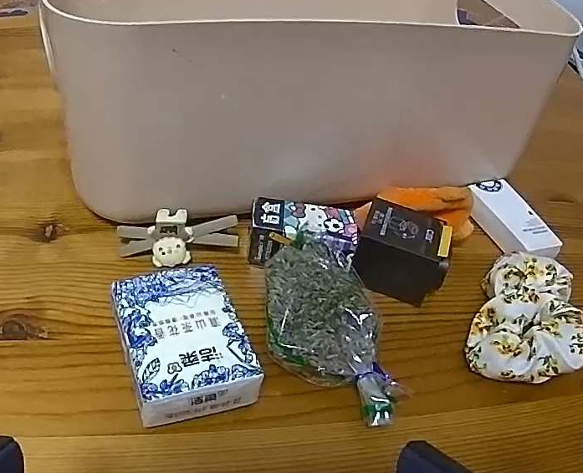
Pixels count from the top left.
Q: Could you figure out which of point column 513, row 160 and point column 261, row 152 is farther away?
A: Point column 513, row 160 is the farther one.
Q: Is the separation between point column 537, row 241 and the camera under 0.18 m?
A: No
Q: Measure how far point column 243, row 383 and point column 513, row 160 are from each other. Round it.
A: About 0.23 m, straight-line.
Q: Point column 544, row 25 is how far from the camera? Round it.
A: About 0.36 m.
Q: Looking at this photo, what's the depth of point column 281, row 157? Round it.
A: Its depth is about 0.30 m.
